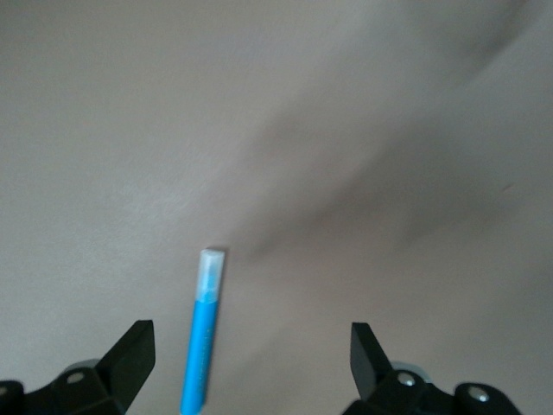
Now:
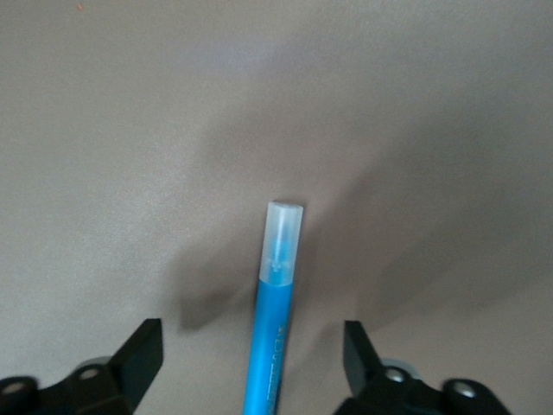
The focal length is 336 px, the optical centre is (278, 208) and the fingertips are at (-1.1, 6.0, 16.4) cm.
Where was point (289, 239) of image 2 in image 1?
[214, 274]
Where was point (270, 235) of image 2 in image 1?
[202, 272]
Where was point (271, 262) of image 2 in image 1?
[202, 288]
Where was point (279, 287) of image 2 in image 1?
[208, 304]
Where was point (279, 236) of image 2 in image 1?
[207, 272]
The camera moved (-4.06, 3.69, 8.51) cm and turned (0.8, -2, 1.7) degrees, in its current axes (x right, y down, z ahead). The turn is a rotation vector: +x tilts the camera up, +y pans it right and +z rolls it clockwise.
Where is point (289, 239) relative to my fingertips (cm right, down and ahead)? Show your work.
Same point in image 1: (214, 274)
Lens distortion: small
Corrected for the turn = (214, 274) rotated by (-0.8, 2, -1.7) degrees = (228, 280)
Shift in x = 228 - 289 = -61 px
Pixels from centre = 228 - 278 = -50 px
Depth = (focal length * move right - pixels from centre * move ahead) / shift = (336 * (-4.06) - (-50) * 8.51) / (-61) = (-1364.16 - (-425.5)) / (-61) = -938.66 / (-61) = 15.4 cm
Right of the camera = (x - centre x) * depth / focal length = (289 - 278) * 15.4 / 336 = 0.5 cm
Down from the camera = (y - centre y) * depth / focal length = (239 - 208) * 15.4 / 336 = 1.4 cm
Offset = (right, down, depth) - fingertips = (0.5, 1.4, 15.4) - (-1.1, 6.0, 16.4) = (1.6, -4.6, -1.0) cm
Would closing now pinch that exact spot? no
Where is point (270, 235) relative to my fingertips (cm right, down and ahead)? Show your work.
Same point in image 1: (202, 272)
Lens distortion: small
Corrected for the turn = (202, 272) rotated by (-0.8, 2, -1.7) degrees = (216, 278)
Shift in x = 216 - 270 = -54 px
Pixels from centre = 216 - 278 = -62 px
Depth = (focal length * move right - pixels from centre * move ahead) / shift = (336 * (-4.06) - (-62) * 8.51) / (-54) = (-1364.16 - (-527.62)) / (-54) = -836.54 / (-54) = 15.5 cm
Right of the camera = (x - centre x) * depth / focal length = (270 - 278) * 15.5 / 336 = -0.4 cm
Down from the camera = (y - centre y) * depth / focal length = (235 - 208) * 15.5 / 336 = 1.2 cm
Offset = (right, down, depth) - fingertips = (-0.4, 1.2, 15.5) - (-1.1, 6.0, 16.4) = (0.7, -4.8, -0.9) cm
Would closing now pinch that exact spot? no
